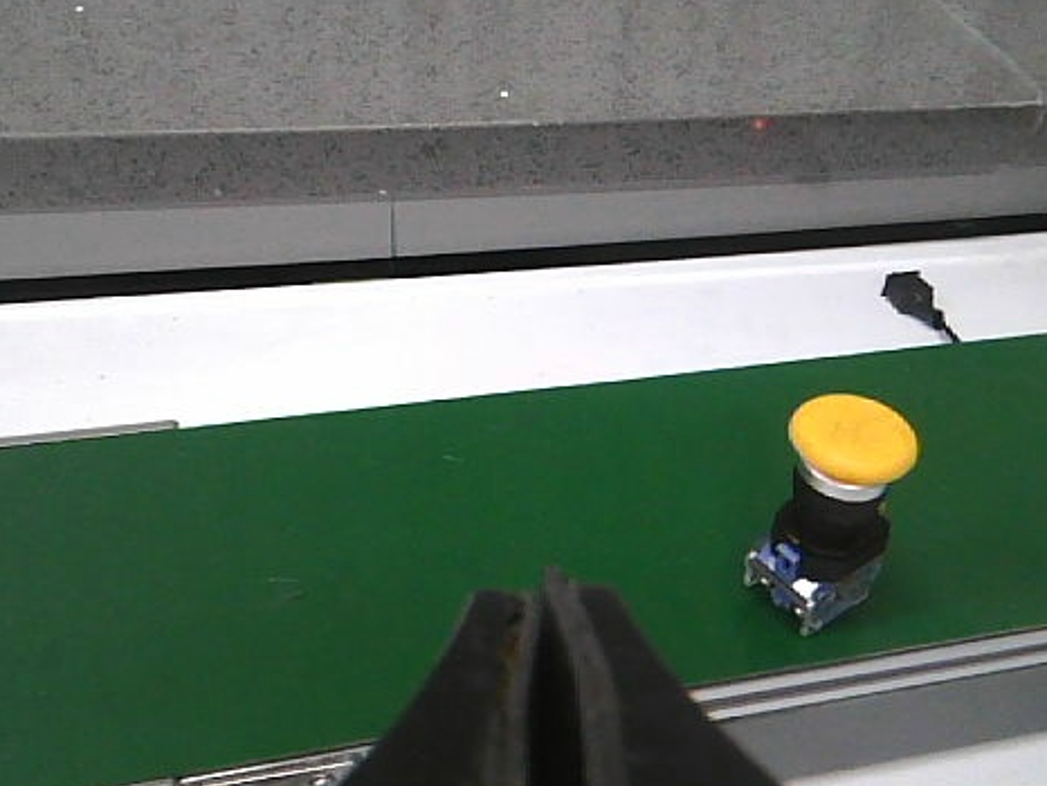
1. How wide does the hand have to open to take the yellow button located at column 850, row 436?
Maybe 38 mm.
